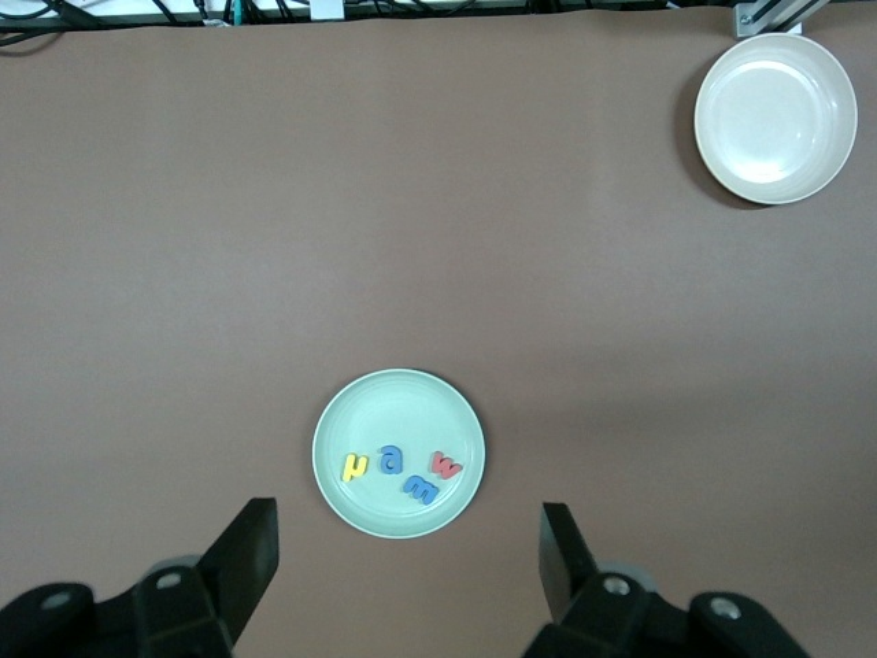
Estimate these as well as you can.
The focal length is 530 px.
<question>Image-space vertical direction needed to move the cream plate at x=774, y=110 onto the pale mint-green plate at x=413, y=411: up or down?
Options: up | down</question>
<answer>down</answer>
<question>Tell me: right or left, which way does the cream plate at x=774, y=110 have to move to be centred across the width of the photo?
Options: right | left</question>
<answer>left</answer>
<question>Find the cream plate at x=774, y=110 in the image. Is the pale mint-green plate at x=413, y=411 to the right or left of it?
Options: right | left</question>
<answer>left</answer>
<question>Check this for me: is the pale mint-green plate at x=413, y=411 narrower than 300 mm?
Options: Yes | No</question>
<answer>Yes</answer>
